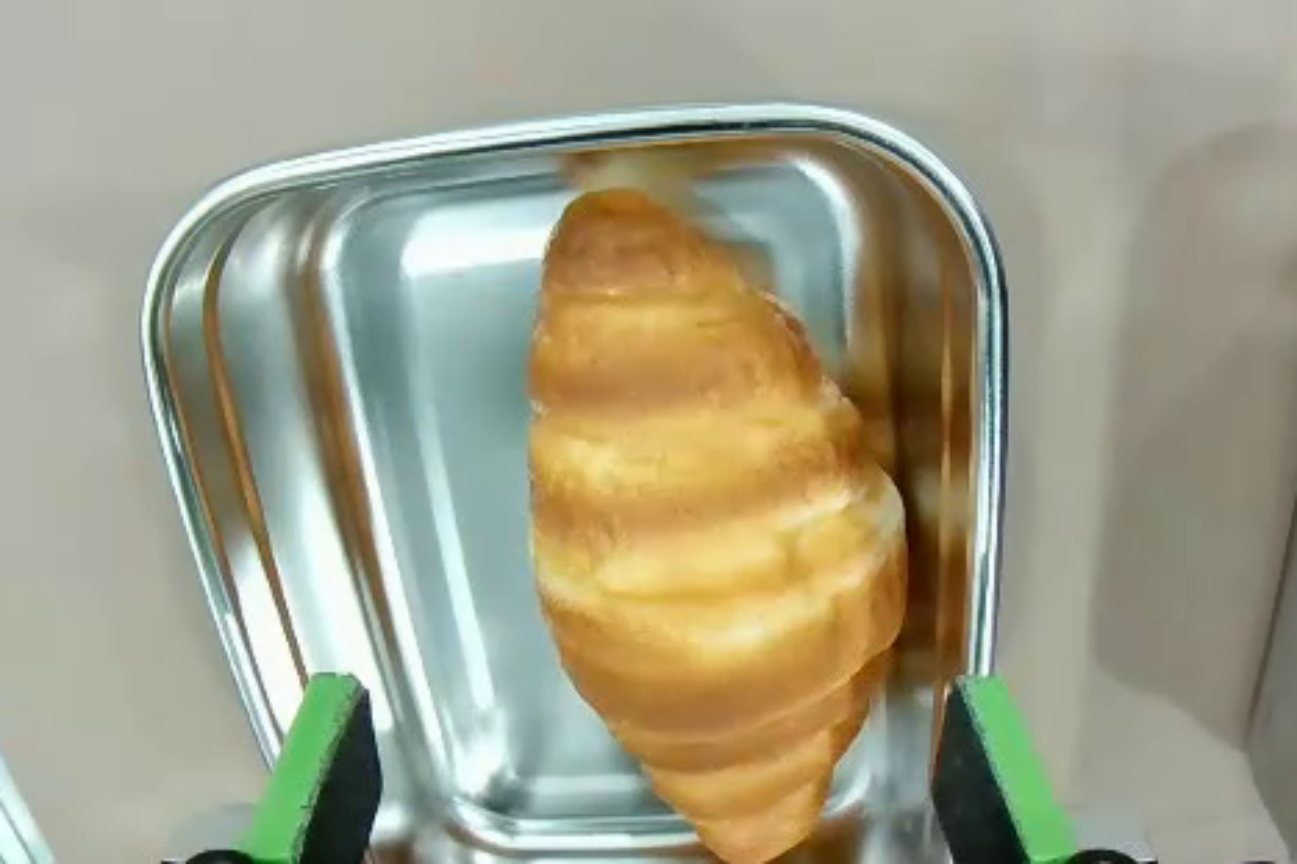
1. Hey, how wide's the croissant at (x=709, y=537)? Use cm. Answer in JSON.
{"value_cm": 6.7}
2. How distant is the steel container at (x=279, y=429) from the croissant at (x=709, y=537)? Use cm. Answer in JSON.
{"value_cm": 8.1}
